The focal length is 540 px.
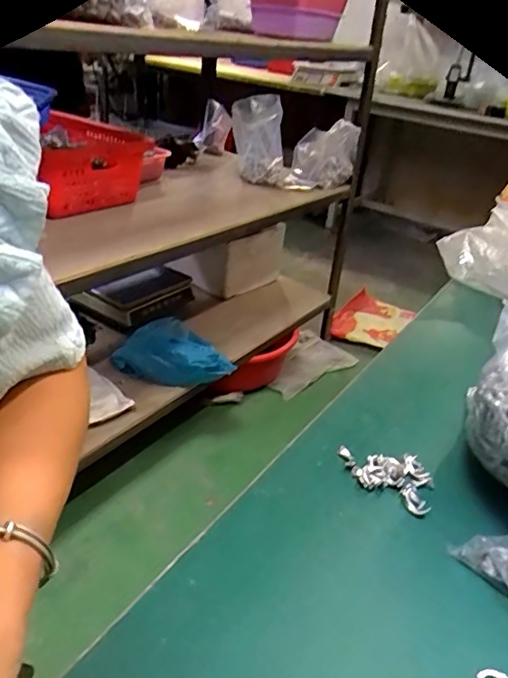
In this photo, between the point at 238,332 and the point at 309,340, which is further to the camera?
the point at 309,340

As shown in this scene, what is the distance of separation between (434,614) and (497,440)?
4.11 inches

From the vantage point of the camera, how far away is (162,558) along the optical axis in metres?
1.115

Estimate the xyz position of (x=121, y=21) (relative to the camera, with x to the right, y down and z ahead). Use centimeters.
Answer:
(-22.8, -54.7, 92.1)

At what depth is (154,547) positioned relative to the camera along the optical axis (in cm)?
113.4

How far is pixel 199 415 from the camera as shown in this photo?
150.4 centimetres

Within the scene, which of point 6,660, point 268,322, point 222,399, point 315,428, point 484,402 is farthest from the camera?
point 268,322

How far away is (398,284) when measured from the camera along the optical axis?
7.368 feet

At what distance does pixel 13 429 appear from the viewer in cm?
30.2

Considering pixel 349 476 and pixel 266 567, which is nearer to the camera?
pixel 266 567

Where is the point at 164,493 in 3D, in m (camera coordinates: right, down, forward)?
(-0.209, 0.362, 1.258)

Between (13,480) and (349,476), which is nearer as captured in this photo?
(13,480)

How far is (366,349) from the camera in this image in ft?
5.952

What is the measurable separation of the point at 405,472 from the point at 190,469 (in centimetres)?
101.4

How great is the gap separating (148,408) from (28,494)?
97.3 cm

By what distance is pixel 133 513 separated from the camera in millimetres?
1197

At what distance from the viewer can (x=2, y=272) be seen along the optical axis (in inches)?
9.58

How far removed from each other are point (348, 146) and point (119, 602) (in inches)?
55.25

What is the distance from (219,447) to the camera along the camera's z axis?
1403 mm

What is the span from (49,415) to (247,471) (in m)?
1.050

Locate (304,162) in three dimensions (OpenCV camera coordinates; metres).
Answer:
(0.160, -0.564, 1.709)

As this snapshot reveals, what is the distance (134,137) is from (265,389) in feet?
2.672

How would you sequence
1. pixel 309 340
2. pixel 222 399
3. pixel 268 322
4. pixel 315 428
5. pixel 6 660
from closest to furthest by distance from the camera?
1. pixel 6 660
2. pixel 315 428
3. pixel 222 399
4. pixel 268 322
5. pixel 309 340
